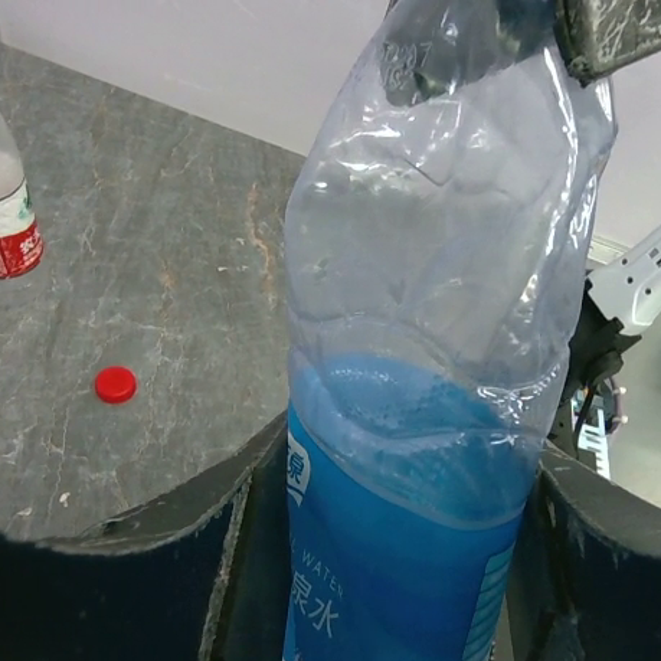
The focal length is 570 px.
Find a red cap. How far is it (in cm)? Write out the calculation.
Position in the image: (117, 385)
Endpoints: (115, 366), (115, 403)
Size in pixels = 403 - 366 = 37 px
True size ≈ 3.3 cm
Distance from the camera = focal length * true size / size in pixels = 570 * 3.3 / 37 = 50.8 cm
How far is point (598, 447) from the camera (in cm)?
62.0
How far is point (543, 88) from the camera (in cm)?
8.6
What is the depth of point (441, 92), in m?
0.090
